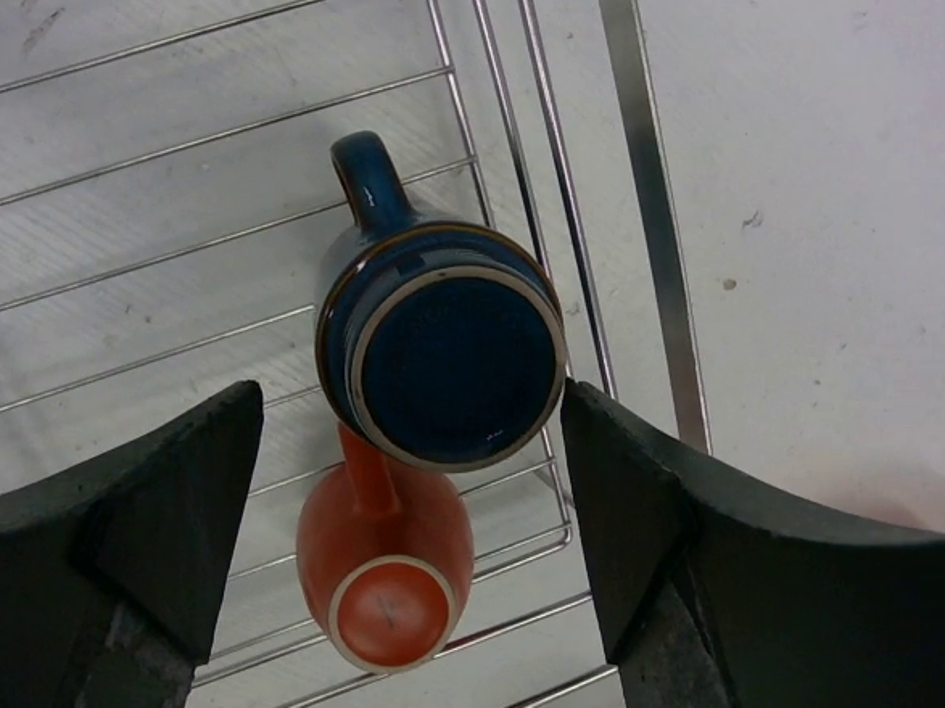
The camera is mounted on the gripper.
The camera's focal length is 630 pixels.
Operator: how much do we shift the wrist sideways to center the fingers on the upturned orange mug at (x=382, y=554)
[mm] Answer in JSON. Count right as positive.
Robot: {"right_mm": -9}
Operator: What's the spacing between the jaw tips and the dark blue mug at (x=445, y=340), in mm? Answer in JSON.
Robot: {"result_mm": 24}
